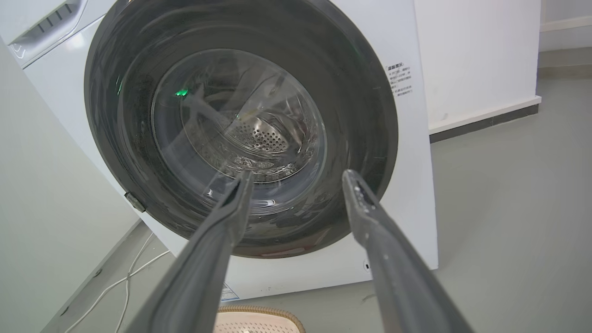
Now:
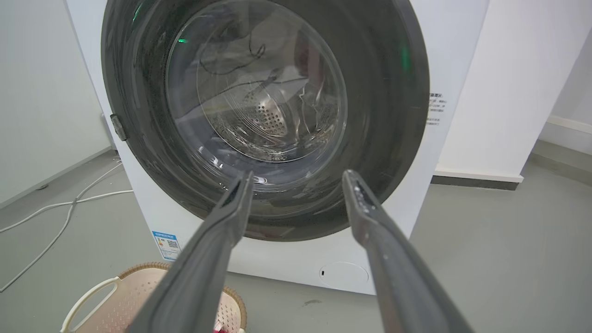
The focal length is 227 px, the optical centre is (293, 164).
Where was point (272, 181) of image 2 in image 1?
[280, 200]
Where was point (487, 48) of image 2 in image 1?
out of view
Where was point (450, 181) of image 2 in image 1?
[464, 130]
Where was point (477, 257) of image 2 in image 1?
[520, 195]
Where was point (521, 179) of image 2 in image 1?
[539, 99]
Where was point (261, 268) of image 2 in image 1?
[308, 280]
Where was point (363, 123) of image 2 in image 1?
[339, 117]
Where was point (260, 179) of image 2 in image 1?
[269, 202]
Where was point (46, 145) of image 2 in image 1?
[88, 235]
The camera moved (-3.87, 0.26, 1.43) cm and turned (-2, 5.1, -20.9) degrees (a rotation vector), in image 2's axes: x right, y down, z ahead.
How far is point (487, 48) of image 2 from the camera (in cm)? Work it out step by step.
Same point in image 1: out of view, so can't triangulate
Estimated depth ≈ 74.2 cm
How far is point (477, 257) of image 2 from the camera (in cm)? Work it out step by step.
Same point in image 1: (520, 195)
Lens distortion: too large to triangulate
Estimated depth ≈ 68.3 cm
